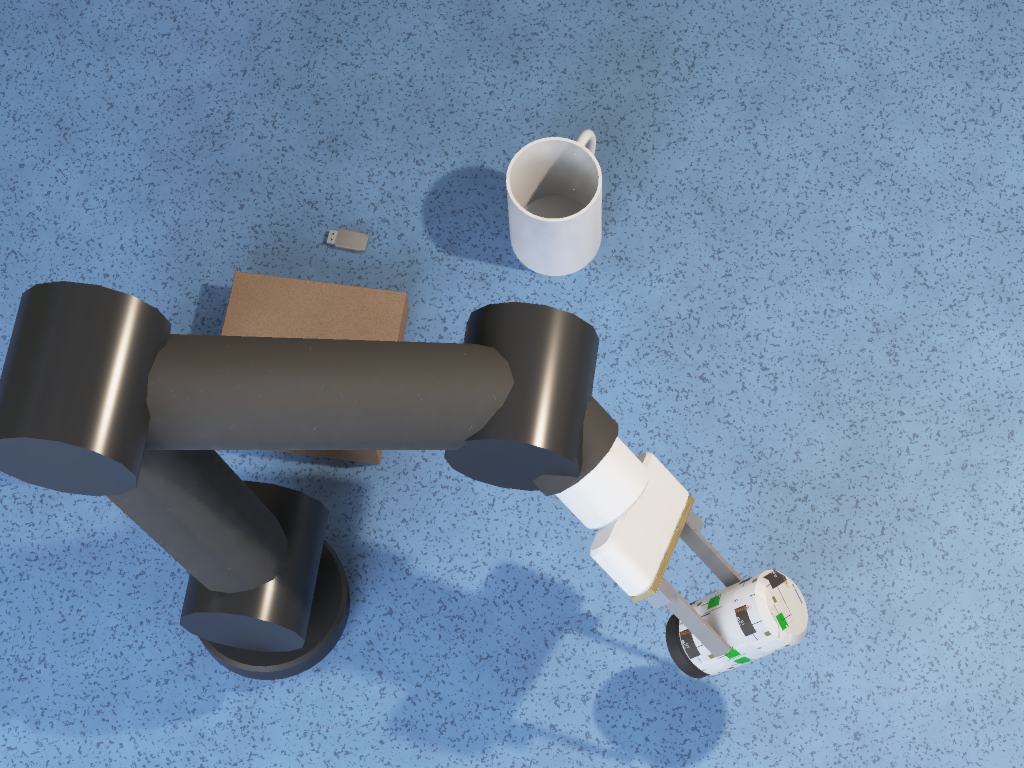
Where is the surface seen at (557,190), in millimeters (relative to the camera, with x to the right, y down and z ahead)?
(44, -187, 2056)

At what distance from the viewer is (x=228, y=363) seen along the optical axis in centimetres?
151.2

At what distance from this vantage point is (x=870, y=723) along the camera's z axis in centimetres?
185.6

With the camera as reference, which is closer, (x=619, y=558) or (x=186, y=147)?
(x=619, y=558)

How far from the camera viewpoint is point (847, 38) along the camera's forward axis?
2130mm

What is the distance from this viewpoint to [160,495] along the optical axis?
156.9cm

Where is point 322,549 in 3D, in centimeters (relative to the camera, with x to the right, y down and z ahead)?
(-16.9, 14.8, 189.9)

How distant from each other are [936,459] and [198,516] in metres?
0.710

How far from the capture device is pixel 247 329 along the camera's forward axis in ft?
6.504

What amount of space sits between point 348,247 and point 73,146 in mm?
303

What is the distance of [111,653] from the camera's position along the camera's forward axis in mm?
1904

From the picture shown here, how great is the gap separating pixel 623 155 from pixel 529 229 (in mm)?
175

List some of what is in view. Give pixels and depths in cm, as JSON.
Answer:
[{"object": "mug", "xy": [555, 193], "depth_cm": 206.2}]

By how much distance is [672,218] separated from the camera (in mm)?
2057

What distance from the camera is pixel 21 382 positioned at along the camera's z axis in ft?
4.726

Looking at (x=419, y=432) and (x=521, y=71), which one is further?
(x=521, y=71)

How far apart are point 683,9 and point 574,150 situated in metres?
0.264

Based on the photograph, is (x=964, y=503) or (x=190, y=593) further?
(x=964, y=503)
